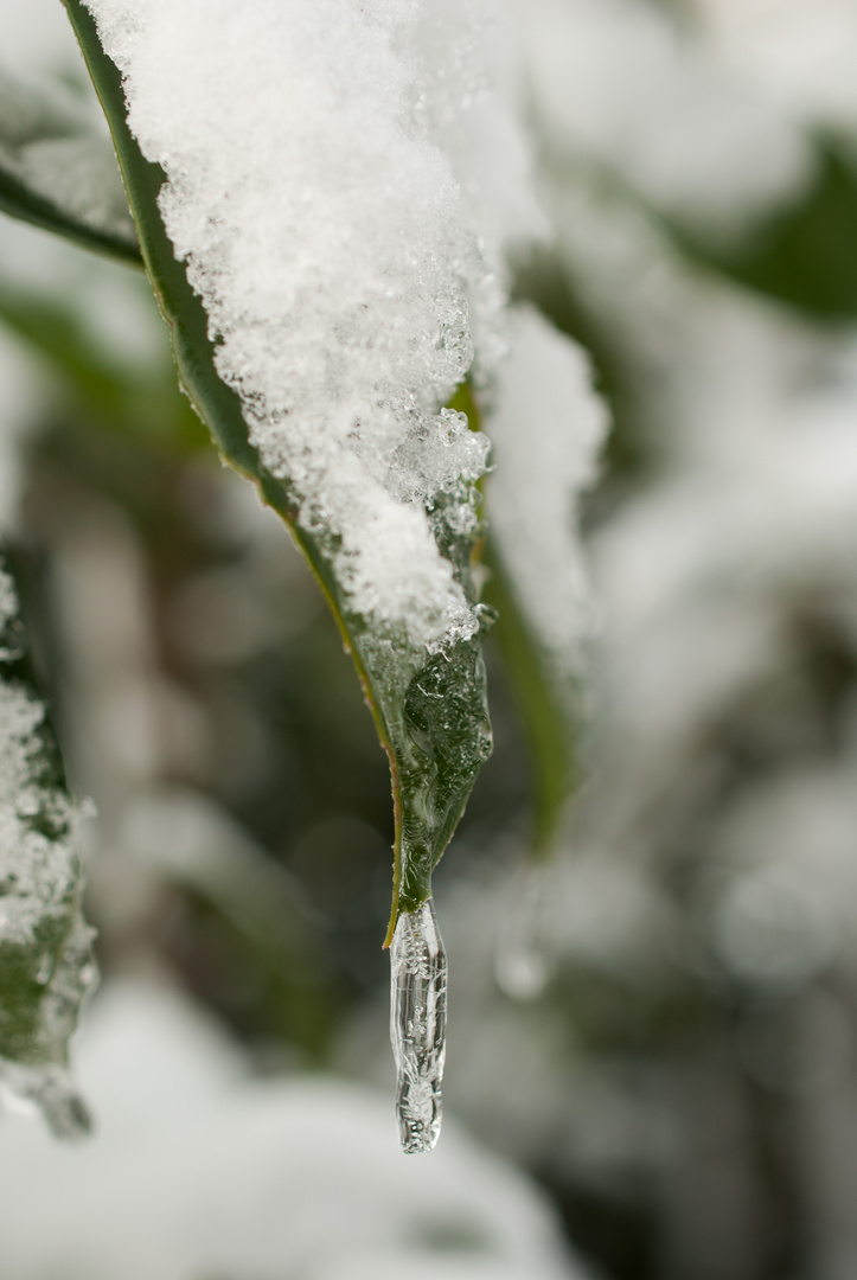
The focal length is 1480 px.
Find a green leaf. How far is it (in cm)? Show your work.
Location: (530, 688)
Endpoints: (461, 388), (550, 852)
Apparent size = sqrt((550 - 461)^2 + (852 - 388)^2) = 472 px
Physical size: about 4.3 cm
Distance = focal length * physical size / apparent size = 1480 * 4.3 / 472 = 13.5 cm
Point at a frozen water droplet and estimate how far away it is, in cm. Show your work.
Location: (417, 1026)
Endpoints: (417, 909), (417, 1152)
Apparent size = 1152 - 909 = 243 px
Physical size: about 1.7 cm
Distance = focal length * physical size / apparent size = 1480 * 1.7 / 243 = 10.4 cm
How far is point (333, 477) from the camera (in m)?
0.090
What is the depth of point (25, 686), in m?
0.108
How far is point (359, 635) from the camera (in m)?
0.088
